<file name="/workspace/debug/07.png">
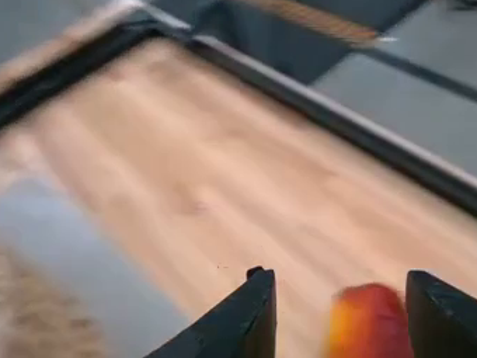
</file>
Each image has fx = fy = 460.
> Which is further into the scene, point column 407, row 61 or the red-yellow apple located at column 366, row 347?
Of point column 407, row 61 and the red-yellow apple located at column 366, row 347, the more remote from the camera is point column 407, row 61.
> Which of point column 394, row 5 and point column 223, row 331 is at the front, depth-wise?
Measured from the camera, the closer of point column 394, row 5 and point column 223, row 331 is point column 223, row 331.
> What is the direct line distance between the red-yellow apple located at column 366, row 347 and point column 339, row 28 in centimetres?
In the real scene, the red-yellow apple located at column 366, row 347 and point column 339, row 28 are separated by 214 centimetres, point to point.
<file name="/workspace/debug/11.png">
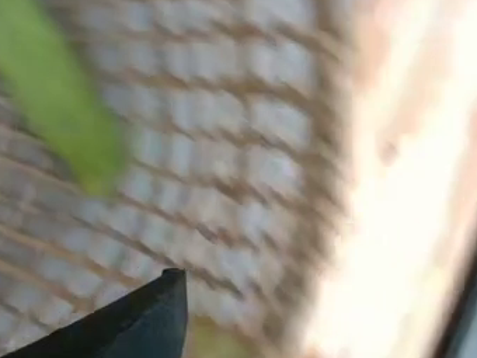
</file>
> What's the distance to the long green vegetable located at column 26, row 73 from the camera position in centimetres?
The distance from the camera to the long green vegetable located at column 26, row 73 is 25 centimetres.
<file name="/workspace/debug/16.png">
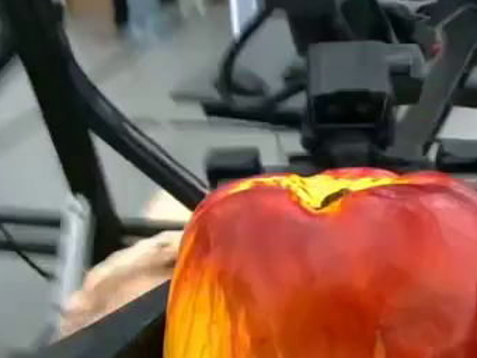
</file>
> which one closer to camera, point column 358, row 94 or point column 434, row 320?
For point column 358, row 94 versus point column 434, row 320, closer to the camera is point column 434, row 320.
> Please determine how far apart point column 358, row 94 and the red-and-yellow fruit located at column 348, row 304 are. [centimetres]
Point column 358, row 94 and the red-and-yellow fruit located at column 348, row 304 sit about 21 centimetres from each other.
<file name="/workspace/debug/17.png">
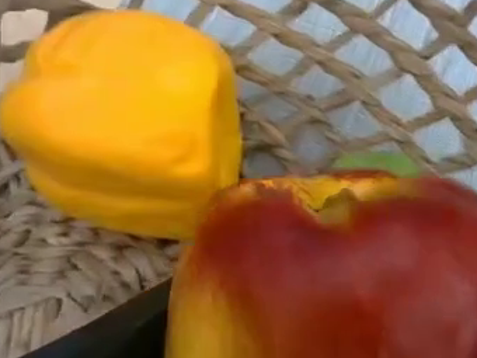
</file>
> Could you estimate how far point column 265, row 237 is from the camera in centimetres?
Seen from the camera, point column 265, row 237 lies at a depth of 7 centimetres.
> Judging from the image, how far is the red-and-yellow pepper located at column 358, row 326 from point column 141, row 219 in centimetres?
The distance of the red-and-yellow pepper located at column 358, row 326 from point column 141, row 219 is about 12 centimetres.
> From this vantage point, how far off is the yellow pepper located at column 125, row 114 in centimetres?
The yellow pepper located at column 125, row 114 appears at a camera distance of 14 centimetres.
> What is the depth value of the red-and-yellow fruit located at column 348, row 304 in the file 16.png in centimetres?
The red-and-yellow fruit located at column 348, row 304 in the file 16.png appears at a camera distance of 6 centimetres.
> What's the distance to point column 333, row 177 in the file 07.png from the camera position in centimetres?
The distance from the camera to point column 333, row 177 in the file 07.png is 46 centimetres.
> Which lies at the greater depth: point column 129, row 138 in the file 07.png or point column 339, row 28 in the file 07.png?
Comparing point column 339, row 28 in the file 07.png and point column 129, row 138 in the file 07.png, the more distant object is point column 339, row 28 in the file 07.png.
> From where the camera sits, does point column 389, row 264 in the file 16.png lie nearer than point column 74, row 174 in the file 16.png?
yes
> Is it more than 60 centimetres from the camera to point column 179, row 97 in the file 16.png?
yes
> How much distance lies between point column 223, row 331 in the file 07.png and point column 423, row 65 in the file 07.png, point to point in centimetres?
Straight-line distance, point column 223, row 331 in the file 07.png to point column 423, row 65 in the file 07.png: 200 centimetres.
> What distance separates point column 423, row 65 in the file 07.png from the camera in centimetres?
The estimated depth of point column 423, row 65 in the file 07.png from the camera is 185 centimetres.
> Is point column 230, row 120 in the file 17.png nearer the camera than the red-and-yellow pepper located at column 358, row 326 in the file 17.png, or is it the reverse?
In the comparison between point column 230, row 120 in the file 17.png and the red-and-yellow pepper located at column 358, row 326 in the file 17.png, the closer to the camera is the red-and-yellow pepper located at column 358, row 326 in the file 17.png.
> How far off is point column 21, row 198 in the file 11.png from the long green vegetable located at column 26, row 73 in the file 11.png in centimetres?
The estimated distance from point column 21, row 198 in the file 11.png to the long green vegetable located at column 26, row 73 in the file 11.png is 7 centimetres.
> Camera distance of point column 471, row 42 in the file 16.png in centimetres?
The camera sees point column 471, row 42 in the file 16.png at a depth of 51 centimetres.
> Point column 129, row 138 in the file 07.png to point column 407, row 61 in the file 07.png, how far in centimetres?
Taking depth into account, point column 129, row 138 in the file 07.png and point column 407, row 61 in the file 07.png are 162 centimetres apart.
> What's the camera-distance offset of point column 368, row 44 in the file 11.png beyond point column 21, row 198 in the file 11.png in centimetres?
How much farther point column 368, row 44 in the file 11.png is than point column 21, row 198 in the file 11.png from the camera: 9 centimetres.
